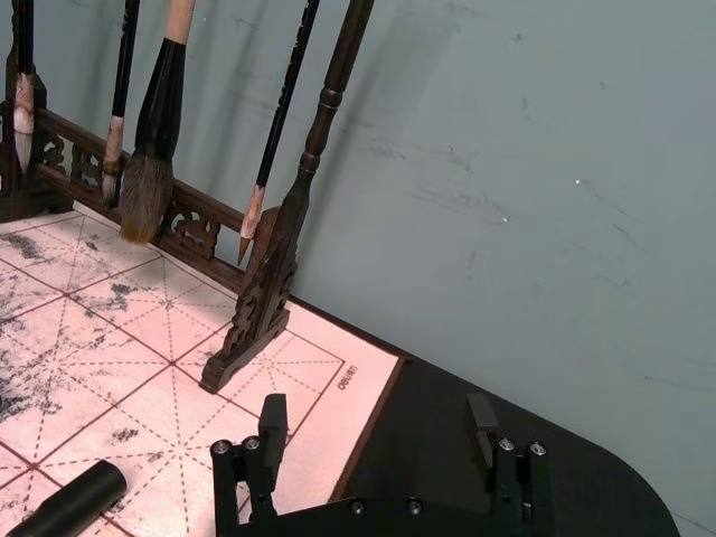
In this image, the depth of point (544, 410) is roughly 43 cm.
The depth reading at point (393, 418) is 34 cm.
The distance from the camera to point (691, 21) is 30 cm.
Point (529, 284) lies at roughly 39 cm from the camera.
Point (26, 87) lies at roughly 31 cm from the camera.
